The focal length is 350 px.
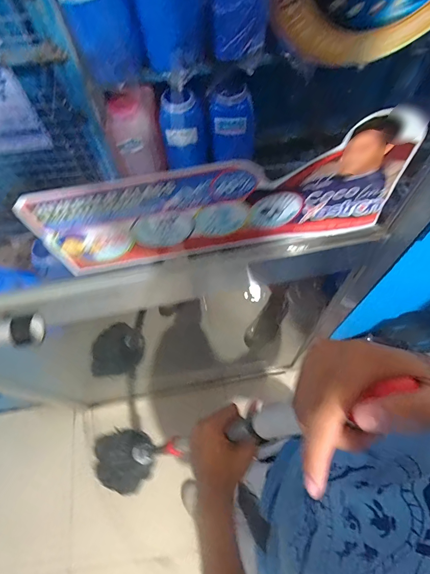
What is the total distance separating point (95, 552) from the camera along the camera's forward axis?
1233mm

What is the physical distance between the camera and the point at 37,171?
159.1 cm

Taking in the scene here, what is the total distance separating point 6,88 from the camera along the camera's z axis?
3.881 ft

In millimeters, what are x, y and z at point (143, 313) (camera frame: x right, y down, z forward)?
(-301, 110, 1486)

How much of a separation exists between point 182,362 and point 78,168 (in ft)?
3.176

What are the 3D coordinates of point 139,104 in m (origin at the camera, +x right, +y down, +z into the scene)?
(-0.293, -0.710, 1.352)

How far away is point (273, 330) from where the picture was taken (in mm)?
1500

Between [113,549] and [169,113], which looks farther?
[169,113]

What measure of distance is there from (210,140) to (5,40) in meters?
0.800

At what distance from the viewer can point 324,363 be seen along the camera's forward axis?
0.217 m

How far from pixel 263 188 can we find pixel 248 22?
1003 millimetres

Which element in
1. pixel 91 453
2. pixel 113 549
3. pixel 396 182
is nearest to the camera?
pixel 396 182

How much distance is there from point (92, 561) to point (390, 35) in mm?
1576

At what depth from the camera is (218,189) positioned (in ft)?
1.168

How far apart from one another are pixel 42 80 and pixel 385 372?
4.634 ft

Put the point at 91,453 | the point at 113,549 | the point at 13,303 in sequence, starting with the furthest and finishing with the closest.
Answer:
the point at 91,453 > the point at 113,549 > the point at 13,303

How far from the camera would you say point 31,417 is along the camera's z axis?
144.9 cm

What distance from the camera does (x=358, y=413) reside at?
0.617 ft

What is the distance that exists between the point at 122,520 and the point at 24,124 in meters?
1.496

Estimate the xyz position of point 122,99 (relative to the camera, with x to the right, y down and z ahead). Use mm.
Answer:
(-349, -710, 1315)

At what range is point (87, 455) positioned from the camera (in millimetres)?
1382

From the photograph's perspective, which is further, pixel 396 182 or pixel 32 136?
pixel 32 136

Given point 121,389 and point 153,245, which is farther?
point 121,389
